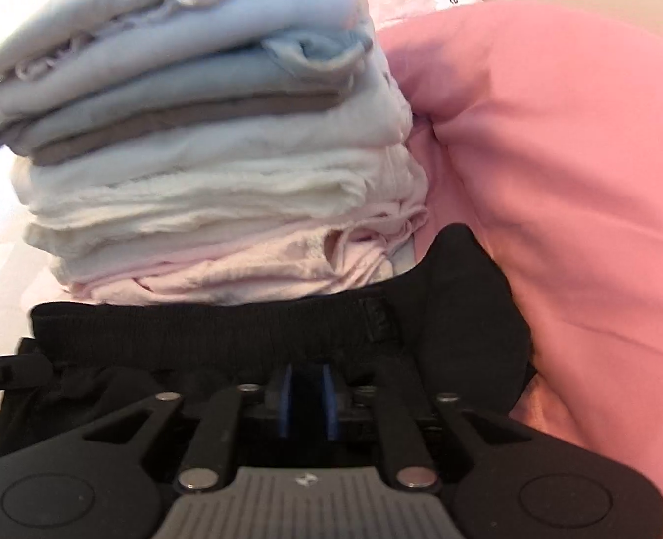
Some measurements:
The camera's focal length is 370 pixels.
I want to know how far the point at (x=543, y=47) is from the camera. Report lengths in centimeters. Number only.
18.9
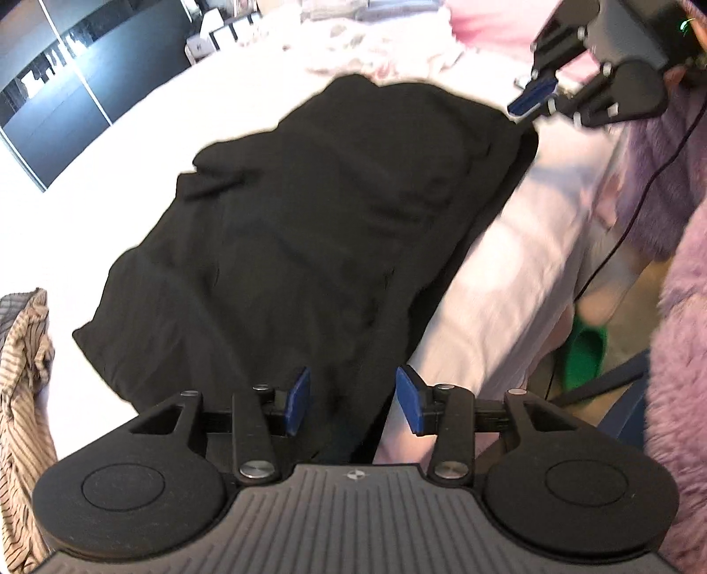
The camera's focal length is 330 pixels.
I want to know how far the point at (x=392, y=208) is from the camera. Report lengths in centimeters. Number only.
28.0
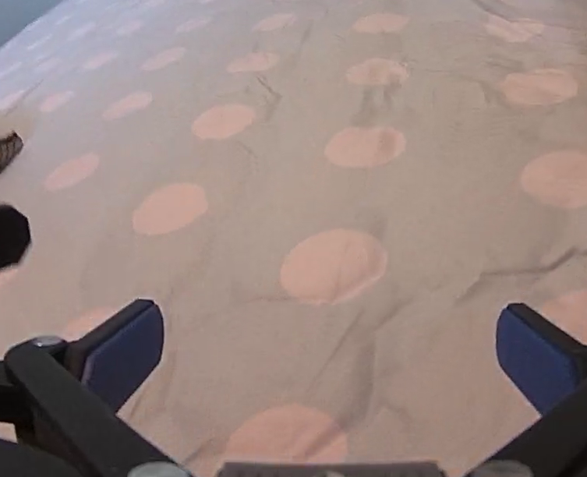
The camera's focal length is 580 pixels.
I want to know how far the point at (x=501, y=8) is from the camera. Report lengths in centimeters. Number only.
65.5
